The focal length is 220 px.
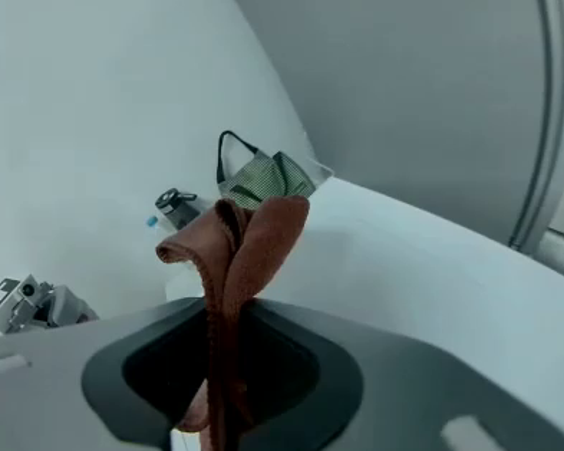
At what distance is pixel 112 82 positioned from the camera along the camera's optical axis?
0.338 meters

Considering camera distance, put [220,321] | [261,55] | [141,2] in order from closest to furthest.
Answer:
[220,321], [141,2], [261,55]

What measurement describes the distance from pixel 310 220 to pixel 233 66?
50.5 centimetres

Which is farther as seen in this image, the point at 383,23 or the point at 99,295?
the point at 99,295

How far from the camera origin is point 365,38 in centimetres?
28.3

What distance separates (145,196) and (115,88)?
0.292 meters

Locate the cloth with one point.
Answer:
[257, 237]

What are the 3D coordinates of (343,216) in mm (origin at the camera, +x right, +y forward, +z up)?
(64, 228, 9)

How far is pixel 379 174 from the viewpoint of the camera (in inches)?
20.66

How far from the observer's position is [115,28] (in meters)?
0.279

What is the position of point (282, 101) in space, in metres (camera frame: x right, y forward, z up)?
(0.012, 0.602, 0.377)

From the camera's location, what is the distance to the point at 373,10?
0.776ft

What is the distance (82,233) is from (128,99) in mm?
390

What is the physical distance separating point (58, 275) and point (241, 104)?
2.509ft

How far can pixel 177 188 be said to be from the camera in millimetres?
544

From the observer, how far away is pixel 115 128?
15.34 inches

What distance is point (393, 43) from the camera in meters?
0.268

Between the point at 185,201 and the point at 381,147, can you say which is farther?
the point at 185,201
